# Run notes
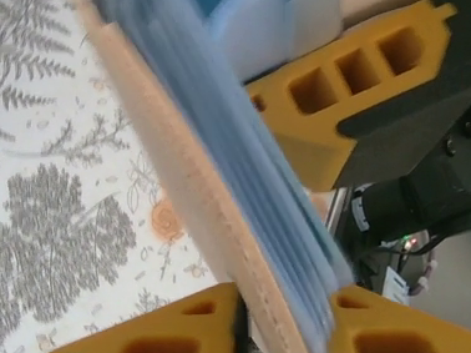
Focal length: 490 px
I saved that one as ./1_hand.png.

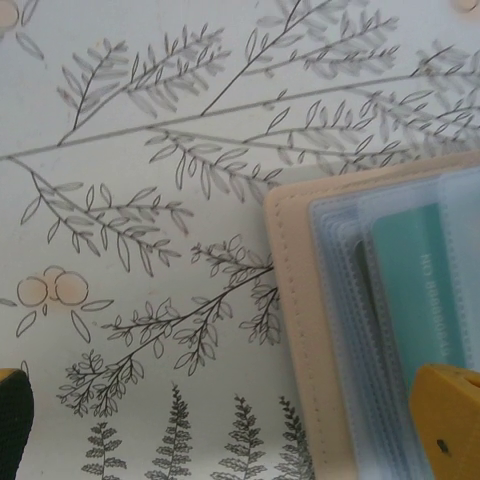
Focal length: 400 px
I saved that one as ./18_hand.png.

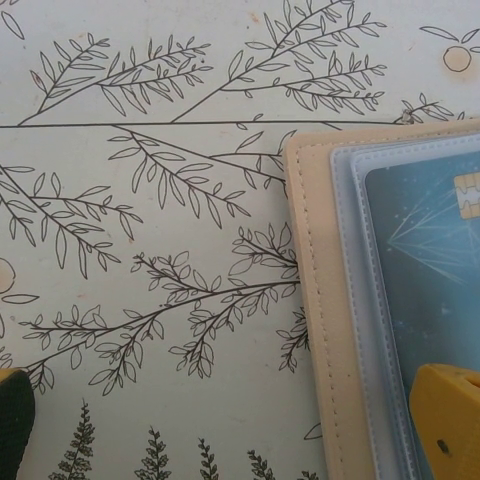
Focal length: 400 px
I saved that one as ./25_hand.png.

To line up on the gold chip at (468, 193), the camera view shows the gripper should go up.
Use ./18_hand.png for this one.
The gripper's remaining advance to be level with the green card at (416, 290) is 17 mm.
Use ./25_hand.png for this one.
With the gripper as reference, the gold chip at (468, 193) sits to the right.
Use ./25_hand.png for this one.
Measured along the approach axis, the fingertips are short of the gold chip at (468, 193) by 23 mm.
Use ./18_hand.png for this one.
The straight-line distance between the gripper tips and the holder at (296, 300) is 34 mm.
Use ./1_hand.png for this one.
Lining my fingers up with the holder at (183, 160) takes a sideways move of 13 mm to the left.
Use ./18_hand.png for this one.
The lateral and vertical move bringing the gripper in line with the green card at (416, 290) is 51 mm to the right and 16 mm up.
